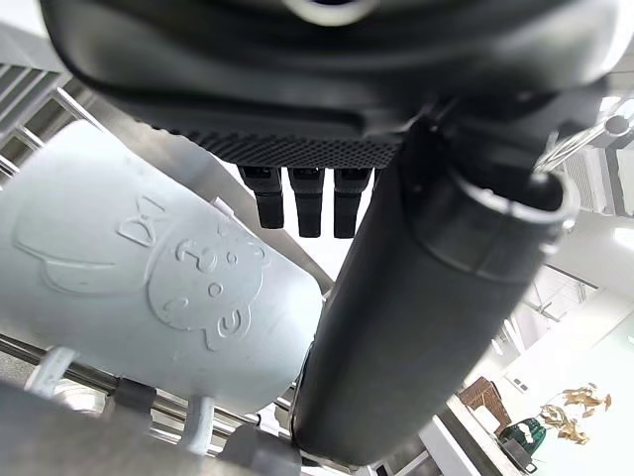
closest between pixel (x=35, y=82) and pixel (x=483, y=184) ... pixel (x=483, y=184)
Euclidean the pale grey cup at (x=150, y=288)–pixel (x=243, y=379) ... 5.1 cm
estimated 3D distance, pixel (x=38, y=17) to pixel (x=35, y=82) ... 3.1 cm
